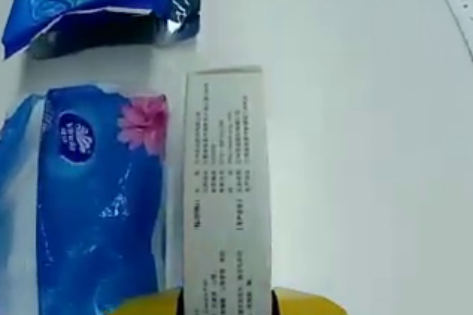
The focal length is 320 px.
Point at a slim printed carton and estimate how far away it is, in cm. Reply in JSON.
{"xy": [227, 233], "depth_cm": 9.2}
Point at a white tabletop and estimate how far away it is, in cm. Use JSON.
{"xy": [376, 100], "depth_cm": 17.8}
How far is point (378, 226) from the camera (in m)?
0.158
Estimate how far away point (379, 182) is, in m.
0.164
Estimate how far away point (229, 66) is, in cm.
18.3
